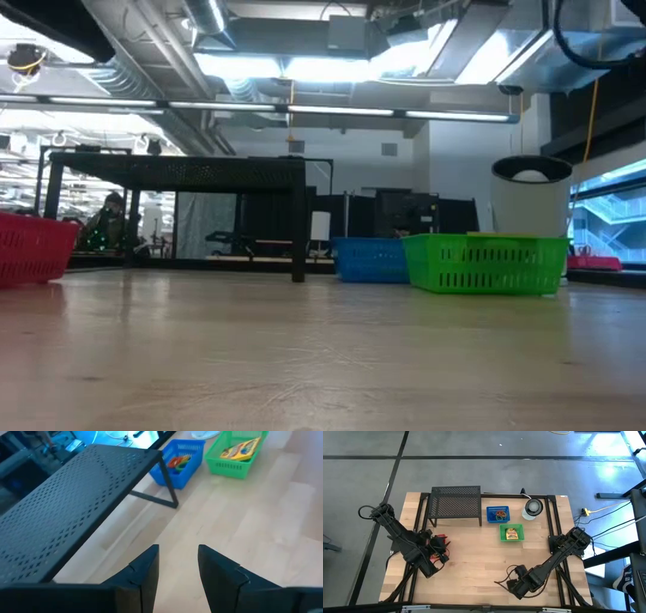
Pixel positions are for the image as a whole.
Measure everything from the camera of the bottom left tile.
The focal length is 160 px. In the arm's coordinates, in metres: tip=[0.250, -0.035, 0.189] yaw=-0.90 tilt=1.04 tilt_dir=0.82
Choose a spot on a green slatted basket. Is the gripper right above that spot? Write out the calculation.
Green slatted basket: at (227, 468)
Going straight down, the gripper lands at: (199, 611)
Error right in the picture ≈ 0.112 m
Error up in the picture ≈ 0.299 m
Picture right, in the arm's axes = (cos(yaw), sin(yaw)) = (cos(-0.90), sin(-0.90)) = (0.622, -0.783)
Picture up, in the arm's axes = (-sin(yaw), cos(yaw)) = (0.783, 0.622)
Move = error right × picture right + error up × picture up = 0.112 × (0.622, -0.783) + 0.299 × (0.783, 0.622) = (0.304, 0.098) m
Target = tip + move = (0.250, -0.035) + (0.304, 0.098) = (0.554, 0.063) m
Length of the move = √(0.304² + 0.098²) = 0.319 m
Lined up (within 0.02 m)? 0.319 ≥ 0.02, so no
